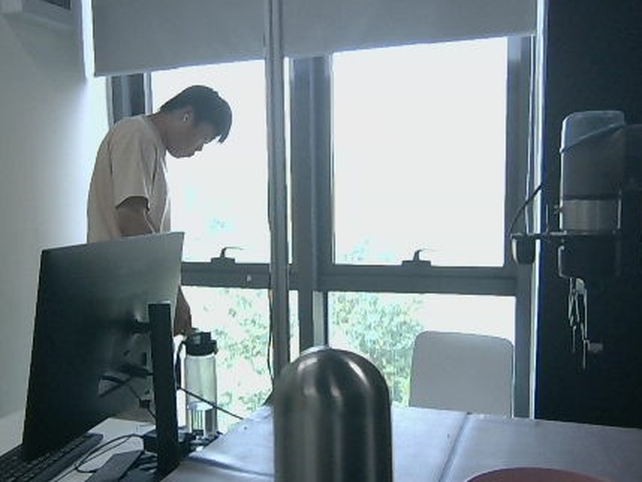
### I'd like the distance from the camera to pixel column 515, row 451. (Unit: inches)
45.1 inches.

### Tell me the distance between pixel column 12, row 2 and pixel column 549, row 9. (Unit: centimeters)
183.9 centimeters.

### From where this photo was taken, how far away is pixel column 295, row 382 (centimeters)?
14.1 centimeters.

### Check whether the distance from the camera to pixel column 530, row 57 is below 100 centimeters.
No.

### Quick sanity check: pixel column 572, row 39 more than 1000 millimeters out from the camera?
Yes.

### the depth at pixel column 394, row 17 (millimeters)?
2615 millimeters.

